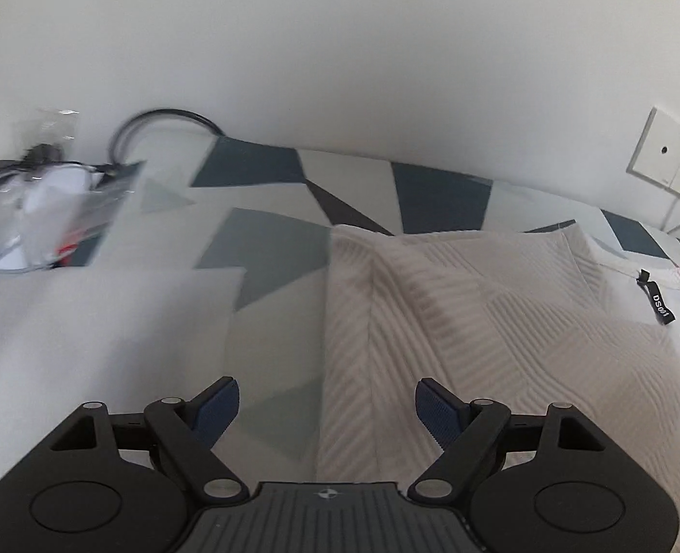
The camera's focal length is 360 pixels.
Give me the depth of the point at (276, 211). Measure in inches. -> 11.5 inches
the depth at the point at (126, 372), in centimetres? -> 18.6 centimetres
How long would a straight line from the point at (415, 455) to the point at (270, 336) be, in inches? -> 4.3 inches
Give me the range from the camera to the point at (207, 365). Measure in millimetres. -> 194 millimetres
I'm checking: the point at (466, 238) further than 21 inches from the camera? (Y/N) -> N
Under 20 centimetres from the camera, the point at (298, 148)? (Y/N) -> N
